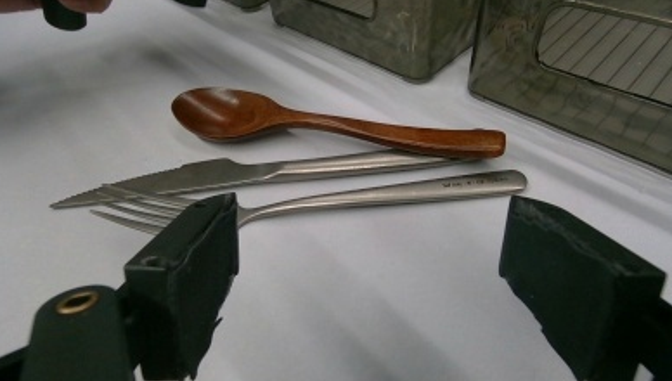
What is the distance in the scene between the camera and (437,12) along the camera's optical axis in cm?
20.1

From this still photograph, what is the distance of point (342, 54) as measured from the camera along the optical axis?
0.852 feet

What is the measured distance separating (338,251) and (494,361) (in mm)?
69

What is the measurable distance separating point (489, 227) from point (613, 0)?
0.10m

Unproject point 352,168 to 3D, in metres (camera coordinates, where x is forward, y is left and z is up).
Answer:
(0.187, -0.008, 0.011)

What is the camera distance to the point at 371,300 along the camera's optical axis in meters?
0.14

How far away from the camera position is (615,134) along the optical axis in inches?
6.74

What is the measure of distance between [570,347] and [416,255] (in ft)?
0.27

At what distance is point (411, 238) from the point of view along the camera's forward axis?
16.0 cm

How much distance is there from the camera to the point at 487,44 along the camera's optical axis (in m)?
0.19

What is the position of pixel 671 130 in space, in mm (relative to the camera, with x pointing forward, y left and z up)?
(154, -137, 25)

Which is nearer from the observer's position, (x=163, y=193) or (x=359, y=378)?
(x=359, y=378)

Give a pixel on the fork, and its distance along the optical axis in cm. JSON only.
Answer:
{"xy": [381, 194], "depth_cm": 17.3}

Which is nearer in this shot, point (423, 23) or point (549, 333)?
point (549, 333)

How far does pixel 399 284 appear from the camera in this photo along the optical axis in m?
0.15

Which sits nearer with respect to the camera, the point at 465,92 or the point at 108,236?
the point at 108,236

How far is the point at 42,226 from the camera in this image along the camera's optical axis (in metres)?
0.19

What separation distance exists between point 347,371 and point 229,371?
4.2 centimetres
